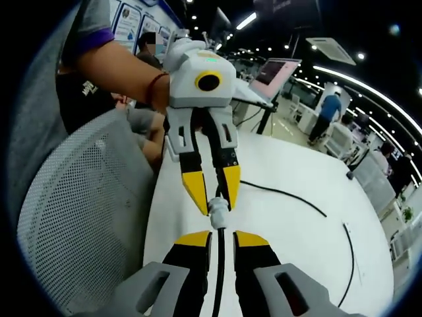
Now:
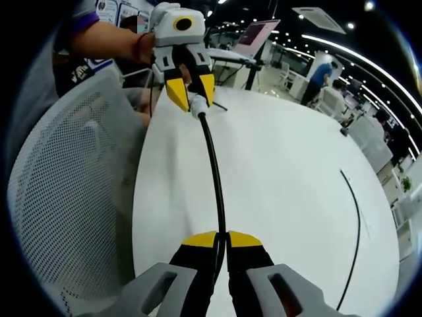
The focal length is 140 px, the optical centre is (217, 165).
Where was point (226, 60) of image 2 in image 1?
[243, 102]
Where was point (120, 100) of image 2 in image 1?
[130, 147]
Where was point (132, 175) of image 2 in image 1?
[142, 228]
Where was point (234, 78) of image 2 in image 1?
[246, 108]
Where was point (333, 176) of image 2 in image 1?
[335, 230]
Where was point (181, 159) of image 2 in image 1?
[192, 221]
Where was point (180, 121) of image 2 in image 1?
hidden
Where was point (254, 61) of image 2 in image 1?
[271, 105]
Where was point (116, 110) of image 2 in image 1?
[126, 159]
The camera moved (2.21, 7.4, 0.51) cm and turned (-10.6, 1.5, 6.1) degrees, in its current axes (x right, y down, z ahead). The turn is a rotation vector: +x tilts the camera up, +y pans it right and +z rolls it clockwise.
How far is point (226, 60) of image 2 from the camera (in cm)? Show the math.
Same point in image 1: (243, 102)
Lens distortion: too large to triangulate
Depth by eye ≈ 44.0 cm
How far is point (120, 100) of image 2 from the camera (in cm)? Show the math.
Same point in image 1: (130, 147)
Lens distortion: too large to triangulate
Depth by eye ≈ 21.4 cm
